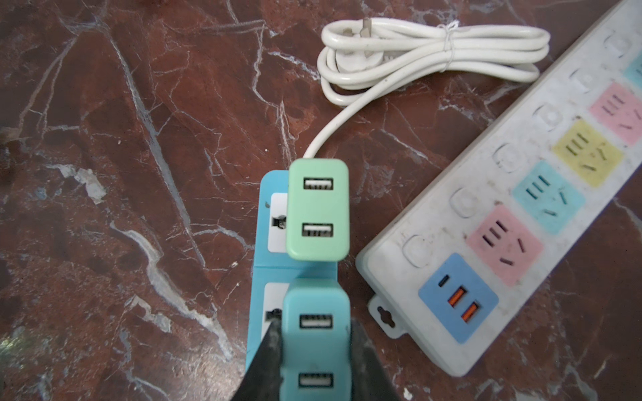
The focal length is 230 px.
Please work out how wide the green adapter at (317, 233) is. ~2.5 cm
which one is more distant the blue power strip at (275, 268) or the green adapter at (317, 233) the blue power strip
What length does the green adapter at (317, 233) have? ~4.0 cm
